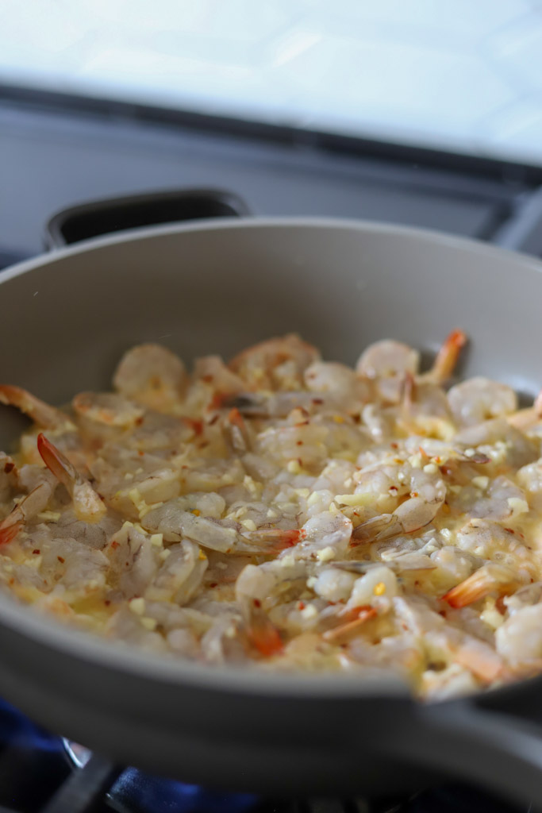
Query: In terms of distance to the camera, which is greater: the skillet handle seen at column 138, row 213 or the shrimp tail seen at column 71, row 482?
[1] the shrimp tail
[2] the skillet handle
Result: [2]
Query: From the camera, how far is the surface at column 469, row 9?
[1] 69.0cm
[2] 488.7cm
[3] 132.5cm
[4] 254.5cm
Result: [1]
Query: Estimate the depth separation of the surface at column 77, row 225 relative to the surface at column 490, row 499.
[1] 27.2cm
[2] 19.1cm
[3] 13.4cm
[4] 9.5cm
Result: [4]
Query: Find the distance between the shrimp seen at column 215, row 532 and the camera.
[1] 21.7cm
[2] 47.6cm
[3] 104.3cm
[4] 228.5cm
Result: [2]
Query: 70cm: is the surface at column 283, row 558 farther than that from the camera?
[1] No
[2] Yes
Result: [1]
